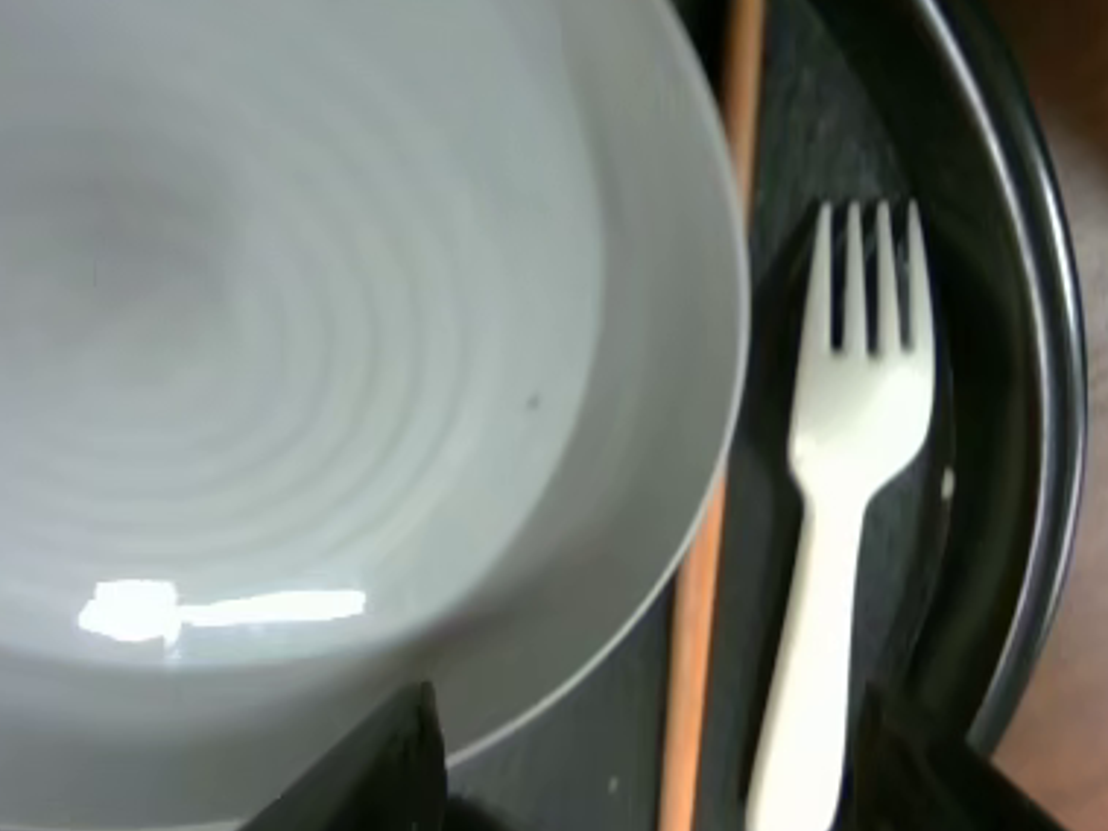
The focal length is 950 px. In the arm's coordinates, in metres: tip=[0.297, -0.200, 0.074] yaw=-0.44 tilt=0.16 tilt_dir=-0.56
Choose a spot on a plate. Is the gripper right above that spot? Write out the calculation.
Plate: pixel (235, 258)
Going straight down, the gripper lands at: (582, 376)
Gap right in the image ≈ -0.054 m
Gap up in the image ≈ 0.025 m
Image right, in the arm's axes = (cos(yaw), sin(yaw)) = (cos(-0.44), sin(-0.44)) = (0.905, -0.426)
Image up, in the arm's axes = (-sin(yaw), cos(yaw)) = (0.426, 0.905)
Move = gap right × image right + gap up × image up = -0.054 × (0.905, -0.426) + 0.025 × (0.426, 0.905) = (-0.038, 0.046) m
Goal = tip + move = (0.297, -0.200) + (-0.038, 0.046) = (0.259, -0.154) m
Length of the move = √((-0.038)² + 0.046²) = 0.060 m
Lined up (within 0.02 m)? 0.060 ≥ 0.02, so no
